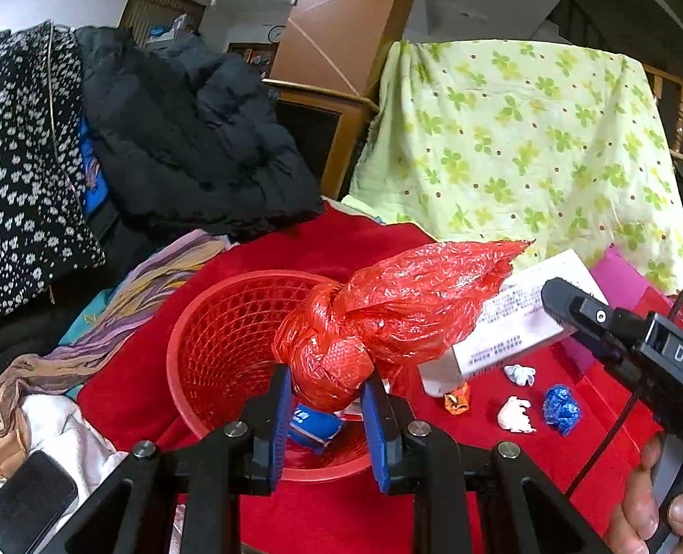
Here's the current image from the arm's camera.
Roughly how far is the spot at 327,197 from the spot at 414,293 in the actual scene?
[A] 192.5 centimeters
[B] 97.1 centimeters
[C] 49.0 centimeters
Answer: [B] 97.1 centimeters
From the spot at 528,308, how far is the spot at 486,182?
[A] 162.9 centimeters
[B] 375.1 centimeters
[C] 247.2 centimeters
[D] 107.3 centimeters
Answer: [D] 107.3 centimeters
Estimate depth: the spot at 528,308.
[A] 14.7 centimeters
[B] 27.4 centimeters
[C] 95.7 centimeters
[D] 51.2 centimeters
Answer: [A] 14.7 centimeters
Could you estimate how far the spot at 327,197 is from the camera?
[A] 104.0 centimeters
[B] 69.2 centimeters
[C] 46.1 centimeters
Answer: [A] 104.0 centimeters
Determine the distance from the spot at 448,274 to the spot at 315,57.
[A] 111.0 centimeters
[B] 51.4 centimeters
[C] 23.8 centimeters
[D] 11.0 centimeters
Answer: [A] 111.0 centimeters
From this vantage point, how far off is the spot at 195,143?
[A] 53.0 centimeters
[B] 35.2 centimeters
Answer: [A] 53.0 centimeters
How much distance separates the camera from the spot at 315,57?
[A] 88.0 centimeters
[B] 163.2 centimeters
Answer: [A] 88.0 centimeters
